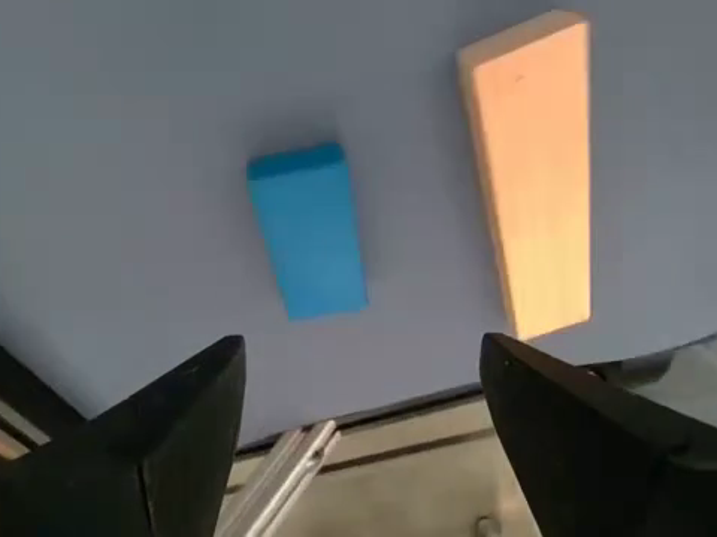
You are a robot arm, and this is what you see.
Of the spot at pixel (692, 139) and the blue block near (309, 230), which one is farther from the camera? The spot at pixel (692, 139).
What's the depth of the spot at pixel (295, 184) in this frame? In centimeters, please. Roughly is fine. 13 cm.
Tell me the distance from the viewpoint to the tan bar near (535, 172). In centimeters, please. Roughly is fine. 15 cm.
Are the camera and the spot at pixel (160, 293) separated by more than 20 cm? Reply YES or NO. NO.
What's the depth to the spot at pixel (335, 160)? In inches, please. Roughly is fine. 5 in.
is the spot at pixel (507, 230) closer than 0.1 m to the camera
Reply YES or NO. NO.
